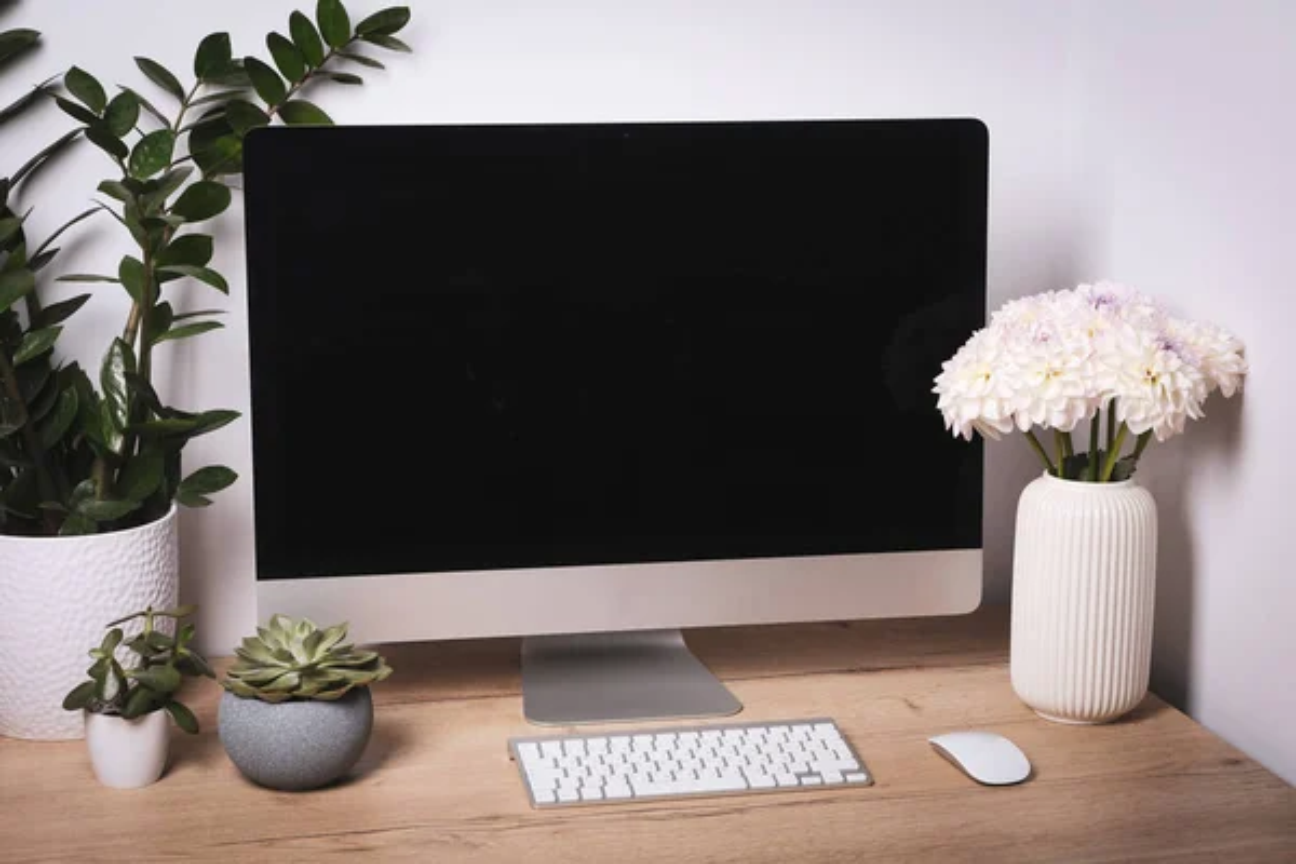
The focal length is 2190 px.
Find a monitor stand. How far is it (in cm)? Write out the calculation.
Location: (618, 679)
Opposite edges: (523, 675), (741, 705)
Apparent span = sqrt((741 - 523)**2 + (705 - 675)**2) = 220 px
Physical span ~ 19.5 cm
Depth = focal length * physical span / apparent span = 2190 * 19.5 / 220 = 194.1 cm
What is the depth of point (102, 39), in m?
1.96
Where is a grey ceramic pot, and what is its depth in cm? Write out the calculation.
Location: (297, 737)
Opposite edges: (221, 741), (372, 729)
Apparent span = sqrt((372 - 221)**2 + (741 - 729)**2) = 151 px
Physical span ~ 11.9 cm
Depth = focal length * physical span / apparent span = 2190 * 11.9 / 151 = 172.6 cm
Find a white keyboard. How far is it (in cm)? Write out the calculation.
Location: (685, 761)
Opposite edges: (521, 770), (858, 757)
Apparent span = sqrt((858 - 521)**2 + (770 - 757)**2) = 337 px
Physical span ~ 27.0 cm
Depth = focal length * physical span / apparent span = 2190 * 27.0 / 337 = 175.5 cm
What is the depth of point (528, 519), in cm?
185.8
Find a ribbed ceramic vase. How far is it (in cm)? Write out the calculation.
Location: (1083, 599)
Opposite edges: (1078, 722), (1087, 482)
Apparent span = sqrt((1087 - 1078)**2 + (722 - 482)**2) = 240 px
Physical span ~ 20.2 cm
Depth = focal length * physical span / apparent span = 2190 * 20.2 / 240 = 184.3 cm
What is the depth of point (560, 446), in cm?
185.7
